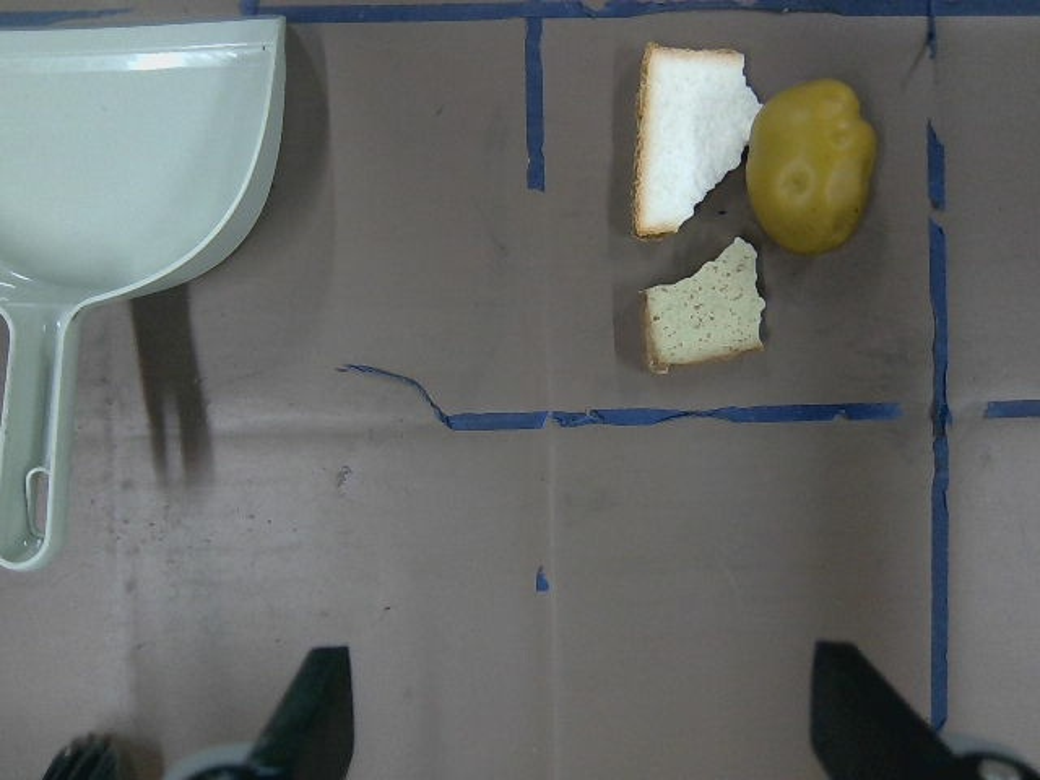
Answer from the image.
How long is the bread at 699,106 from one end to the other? My estimate is 9.4 centimetres.
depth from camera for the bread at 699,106 Approximately 42.4 centimetres.
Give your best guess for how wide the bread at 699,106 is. Around 6.0 centimetres across.
